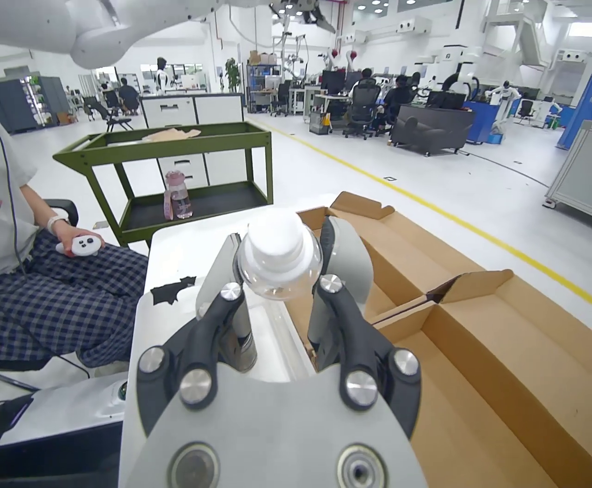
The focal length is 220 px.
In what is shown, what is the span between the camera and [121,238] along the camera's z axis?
869 millimetres

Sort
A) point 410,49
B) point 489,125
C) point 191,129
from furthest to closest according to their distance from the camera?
1. point 410,49
2. point 489,125
3. point 191,129

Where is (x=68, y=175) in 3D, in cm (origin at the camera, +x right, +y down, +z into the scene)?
(-277.2, -77.2, 265.3)

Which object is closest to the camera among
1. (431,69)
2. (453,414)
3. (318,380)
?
(318,380)

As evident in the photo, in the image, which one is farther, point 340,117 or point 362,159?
point 340,117

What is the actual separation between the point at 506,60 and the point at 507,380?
7465 millimetres

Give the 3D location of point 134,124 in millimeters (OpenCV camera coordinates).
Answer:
(-3093, -2278, 4344)

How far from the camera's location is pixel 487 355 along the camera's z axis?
10.44 inches

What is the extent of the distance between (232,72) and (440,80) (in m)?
4.793

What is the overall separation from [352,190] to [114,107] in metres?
5.542

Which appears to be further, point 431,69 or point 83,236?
point 431,69

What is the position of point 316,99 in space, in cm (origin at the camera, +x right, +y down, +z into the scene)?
(63.5, -305.5, 481.8)

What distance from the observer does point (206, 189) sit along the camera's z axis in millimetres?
1226

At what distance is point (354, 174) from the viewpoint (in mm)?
2698

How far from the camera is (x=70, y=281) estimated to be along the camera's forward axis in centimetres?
57.8

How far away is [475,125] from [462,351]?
5.316 meters

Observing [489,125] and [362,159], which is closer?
[362,159]

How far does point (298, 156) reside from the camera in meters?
3.316

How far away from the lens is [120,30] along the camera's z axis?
1.184ft

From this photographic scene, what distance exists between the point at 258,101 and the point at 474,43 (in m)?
5.131

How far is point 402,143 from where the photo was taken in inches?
147.29

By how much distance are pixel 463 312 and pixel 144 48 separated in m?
7.680

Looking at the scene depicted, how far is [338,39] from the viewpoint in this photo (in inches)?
231.89
